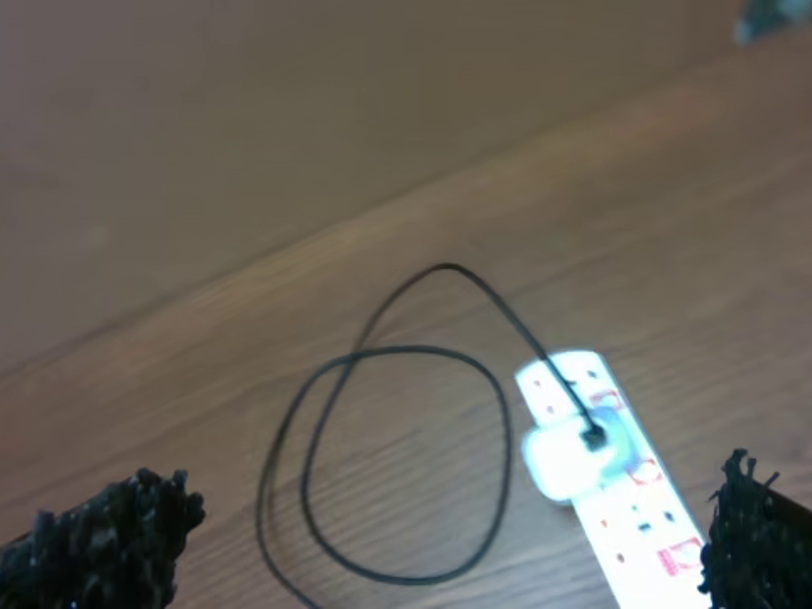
Input: How should I move, left or right, to get my gripper in line with the socket seen at (x=619, y=491)?
Output: Right
Input: Would moving the gripper 8.4 centimeters in its pointing direction leave it still before the socket seen at (x=619, y=491)?
Output: Yes
Input: How far left or right of the fingertips is the plug seen at (x=569, y=455)?
Output: Right: 7.4 centimeters
Input: The plug seen at (x=569, y=455) — how far ahead of the fingertips along the approach axis?
Output: 21.1 centimeters
